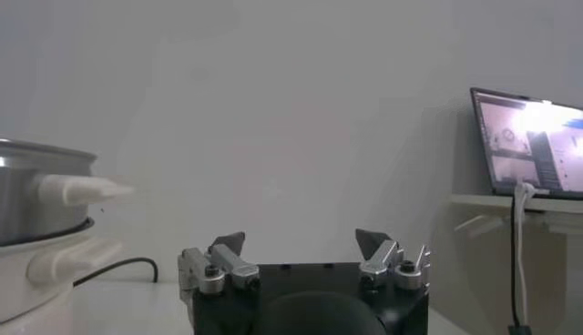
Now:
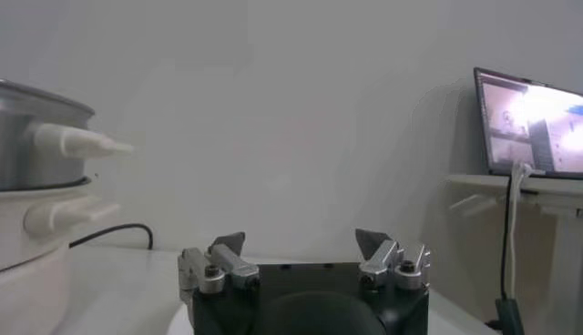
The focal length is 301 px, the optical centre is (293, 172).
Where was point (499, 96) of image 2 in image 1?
[498, 114]
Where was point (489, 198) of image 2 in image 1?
[495, 218]
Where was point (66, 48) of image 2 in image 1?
[73, 90]
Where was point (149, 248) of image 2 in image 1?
[154, 281]
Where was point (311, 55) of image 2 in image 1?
[308, 84]
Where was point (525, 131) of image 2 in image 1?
[526, 148]
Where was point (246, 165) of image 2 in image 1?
[248, 194]
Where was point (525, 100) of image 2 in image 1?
[523, 117]
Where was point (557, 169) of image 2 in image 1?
[563, 185]
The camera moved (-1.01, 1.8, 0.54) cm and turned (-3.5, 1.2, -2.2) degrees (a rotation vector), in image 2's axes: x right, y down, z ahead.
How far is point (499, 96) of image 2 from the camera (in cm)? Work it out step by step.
In image 1: (498, 114)
Lens distortion: small
With the camera's turn undone = (498, 114) rotated by (3.5, -1.2, 2.2) degrees = (494, 103)
Parallax in y = 103 - 96 = 7 px, too small to triangulate
Depth by eye ≈ 71.2 cm
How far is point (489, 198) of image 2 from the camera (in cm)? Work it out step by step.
In image 1: (495, 218)
Lens distortion: small
With the camera's turn undone = (495, 218) rotated by (3.5, -1.2, 2.2) degrees = (483, 206)
Parallax in y = 206 - 198 = 8 px, too small to triangulate
Depth by eye ≈ 61.7 cm
